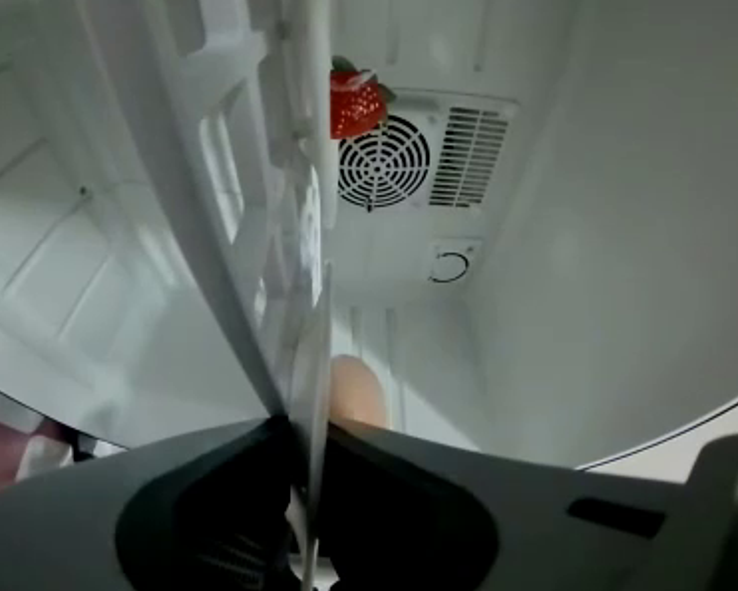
Q1. Not the pixel distance, the real one: how far is the spot at pixel (528, 72) from the fan grille at (382, 162), in cm? Roughly is fine. Write numbers in words.
A1. twelve centimetres

Q2. Of the spot at pixel (26, 168) and the spot at pixel (120, 257), which has the smaller depth?
A2. the spot at pixel (26, 168)

Q3. More than 10 centimetres between the camera and the spot at pixel (432, 116)?
A3. yep

Q4. Could you check which is nearer to the camera, the spot at pixel (233, 456) or the fan grille at (382, 162)?
A4. the spot at pixel (233, 456)

Q5. farther from camera: the spot at pixel (406, 428) than the spot at pixel (528, 72)?
A5. yep

Q6. If I'm looking through this camera, how far away is the spot at pixel (508, 347), in cm? Roughly is fine. Write numbers in words.
A6. twenty-eight centimetres

Q7. What distance is there between the spot at pixel (233, 456) and the spot at pixel (508, 347), in cm? Roughly is fine. Write numbers in words.
A7. twenty-six centimetres

